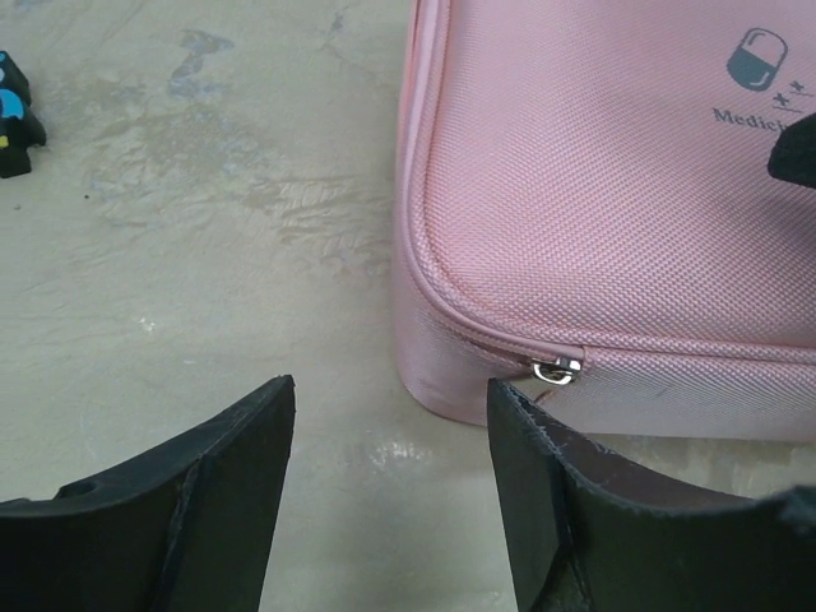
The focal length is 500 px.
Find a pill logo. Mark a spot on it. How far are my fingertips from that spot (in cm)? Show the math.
Where the fingertips would meet: pixel (388, 392), depth ≈ 14.8 cm
Pill logo: pixel (757, 58), depth ≈ 18.1 cm
Forward = object depth − fingertip depth = 18.1 − 14.8 = 3.3 cm
Right of the fingertips ≈ 13.4 cm
Down from the fingertips ≈ -11.7 cm
Straight-line distance = √(forward² + right² + down²) = √(3.3² + 13.4² + (-11.7)²) = 18.1 cm
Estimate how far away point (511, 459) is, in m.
0.11
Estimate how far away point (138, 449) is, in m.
0.20
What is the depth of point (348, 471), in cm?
19.9
